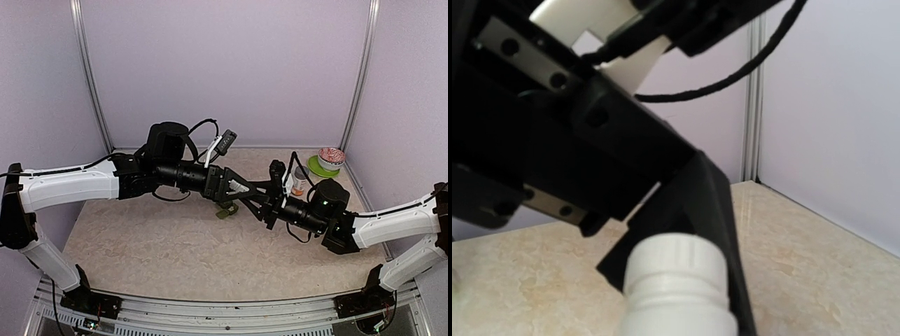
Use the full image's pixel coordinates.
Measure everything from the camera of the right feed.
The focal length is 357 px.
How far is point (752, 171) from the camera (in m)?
0.958
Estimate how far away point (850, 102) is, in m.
0.654
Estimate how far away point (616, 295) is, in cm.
49.3
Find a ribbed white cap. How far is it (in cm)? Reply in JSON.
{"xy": [676, 263], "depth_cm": 9.1}
